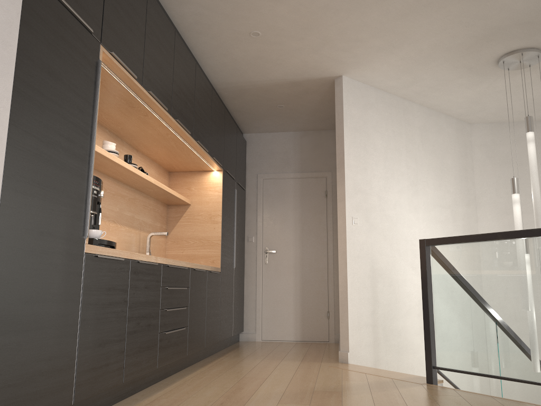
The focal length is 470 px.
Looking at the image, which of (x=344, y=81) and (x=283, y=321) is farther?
(x=283, y=321)

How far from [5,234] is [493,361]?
9.16ft

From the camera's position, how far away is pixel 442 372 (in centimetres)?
333

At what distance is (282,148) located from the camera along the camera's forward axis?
6214 mm

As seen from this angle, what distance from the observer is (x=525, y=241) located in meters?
2.85

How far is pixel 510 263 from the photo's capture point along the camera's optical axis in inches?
114

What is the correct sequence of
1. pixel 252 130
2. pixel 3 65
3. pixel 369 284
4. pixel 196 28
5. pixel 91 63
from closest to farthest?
1. pixel 3 65
2. pixel 91 63
3. pixel 196 28
4. pixel 369 284
5. pixel 252 130

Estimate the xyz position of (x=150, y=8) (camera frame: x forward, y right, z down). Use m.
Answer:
(3.12, -0.80, -1.29)

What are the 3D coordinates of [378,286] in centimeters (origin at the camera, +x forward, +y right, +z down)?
(446, 103, 80)

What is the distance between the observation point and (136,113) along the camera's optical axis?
3369mm

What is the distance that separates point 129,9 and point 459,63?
3014mm

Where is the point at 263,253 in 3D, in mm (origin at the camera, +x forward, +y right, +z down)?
(5996, -85, 646)

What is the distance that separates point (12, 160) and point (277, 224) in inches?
174

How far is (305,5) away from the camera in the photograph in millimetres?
3463

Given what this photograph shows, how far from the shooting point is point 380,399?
276cm

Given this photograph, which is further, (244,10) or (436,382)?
(244,10)

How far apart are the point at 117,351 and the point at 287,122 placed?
13.0 feet

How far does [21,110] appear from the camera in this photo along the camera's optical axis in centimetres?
183

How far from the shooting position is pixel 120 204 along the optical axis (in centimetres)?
391

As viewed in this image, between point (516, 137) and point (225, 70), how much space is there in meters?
3.75

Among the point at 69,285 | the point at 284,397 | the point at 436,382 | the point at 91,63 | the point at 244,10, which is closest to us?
the point at 69,285

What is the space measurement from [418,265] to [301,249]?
1562 mm

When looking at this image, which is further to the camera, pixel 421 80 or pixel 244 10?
pixel 421 80
